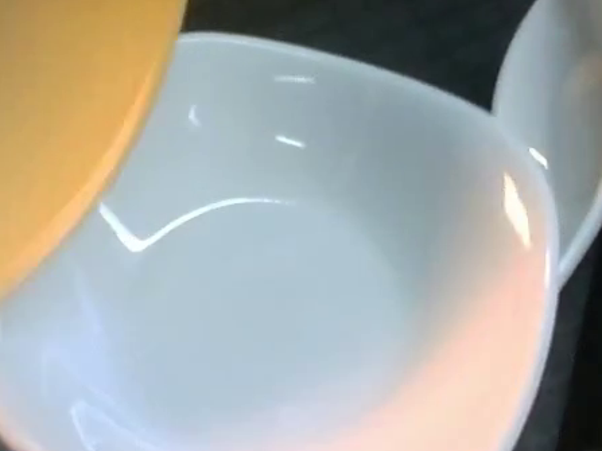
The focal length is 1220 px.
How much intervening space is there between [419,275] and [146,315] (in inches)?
2.72

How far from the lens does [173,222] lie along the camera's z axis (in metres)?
0.318

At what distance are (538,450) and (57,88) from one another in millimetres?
147

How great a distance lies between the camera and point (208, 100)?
0.314m

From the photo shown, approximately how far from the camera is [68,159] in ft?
0.770

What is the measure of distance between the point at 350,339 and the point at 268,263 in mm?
30

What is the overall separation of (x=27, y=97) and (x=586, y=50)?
0.157 m

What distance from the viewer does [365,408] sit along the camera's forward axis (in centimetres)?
29.2

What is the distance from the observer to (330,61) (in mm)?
307

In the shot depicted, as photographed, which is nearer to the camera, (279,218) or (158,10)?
(158,10)

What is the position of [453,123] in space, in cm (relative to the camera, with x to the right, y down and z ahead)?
(3.7, -2.5, 30.1)

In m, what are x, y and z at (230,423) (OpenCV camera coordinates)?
(-0.017, 0.047, 0.289)

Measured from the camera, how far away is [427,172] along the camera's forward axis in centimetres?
30.4

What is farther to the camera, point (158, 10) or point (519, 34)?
point (519, 34)

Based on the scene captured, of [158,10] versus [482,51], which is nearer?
[158,10]

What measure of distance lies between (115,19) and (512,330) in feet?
0.374

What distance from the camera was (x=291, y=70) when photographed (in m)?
0.308

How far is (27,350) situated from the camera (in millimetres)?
294

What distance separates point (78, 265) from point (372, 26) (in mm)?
116

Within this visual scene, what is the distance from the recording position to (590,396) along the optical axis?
0.300m

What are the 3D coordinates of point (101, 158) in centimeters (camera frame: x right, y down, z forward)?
(-3.8, -1.3, 23.3)
